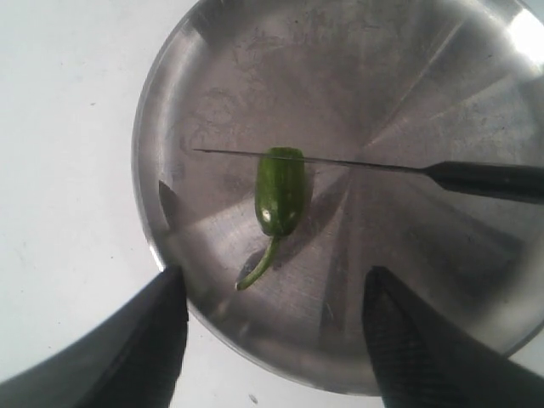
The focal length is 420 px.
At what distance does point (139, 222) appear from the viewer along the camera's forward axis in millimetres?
237

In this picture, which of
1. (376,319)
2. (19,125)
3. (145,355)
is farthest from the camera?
(19,125)

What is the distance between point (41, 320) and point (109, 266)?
0.143 feet

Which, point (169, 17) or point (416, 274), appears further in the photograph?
point (169, 17)

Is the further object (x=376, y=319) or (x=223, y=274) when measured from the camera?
(x=223, y=274)

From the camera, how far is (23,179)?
0.800 ft

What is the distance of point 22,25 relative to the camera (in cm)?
26.9

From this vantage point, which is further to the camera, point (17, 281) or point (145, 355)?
point (17, 281)

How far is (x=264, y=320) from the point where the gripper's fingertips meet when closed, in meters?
0.113

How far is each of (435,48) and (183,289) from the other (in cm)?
22.6

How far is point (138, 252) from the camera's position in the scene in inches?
9.18

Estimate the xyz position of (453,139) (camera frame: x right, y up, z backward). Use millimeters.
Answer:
(108, 27, -249)

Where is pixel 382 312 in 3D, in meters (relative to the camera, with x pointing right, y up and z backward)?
(0.027, -0.031, -0.103)

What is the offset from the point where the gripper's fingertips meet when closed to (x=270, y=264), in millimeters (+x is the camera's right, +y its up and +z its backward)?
(-2, -12, -113)

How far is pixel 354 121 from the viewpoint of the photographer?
0.828 ft

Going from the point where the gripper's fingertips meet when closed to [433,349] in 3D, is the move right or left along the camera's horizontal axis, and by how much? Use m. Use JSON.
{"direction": "right", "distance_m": 0.028}

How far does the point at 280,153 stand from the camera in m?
0.229

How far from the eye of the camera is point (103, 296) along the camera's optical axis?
228 mm

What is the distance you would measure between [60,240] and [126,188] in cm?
4.5

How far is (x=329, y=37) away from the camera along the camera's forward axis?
0.265 m

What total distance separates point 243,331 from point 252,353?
0.012m

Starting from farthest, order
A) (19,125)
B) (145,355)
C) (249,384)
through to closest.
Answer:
(19,125)
(249,384)
(145,355)

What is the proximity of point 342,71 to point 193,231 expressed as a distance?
0.133 metres

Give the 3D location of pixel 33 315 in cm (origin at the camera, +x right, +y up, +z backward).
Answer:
(-12.7, -7.0, -22.5)

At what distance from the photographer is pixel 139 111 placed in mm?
247

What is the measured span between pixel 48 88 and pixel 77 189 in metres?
0.068

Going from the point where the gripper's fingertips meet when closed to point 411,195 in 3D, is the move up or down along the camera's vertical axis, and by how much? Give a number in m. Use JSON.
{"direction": "up", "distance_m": 0.026}
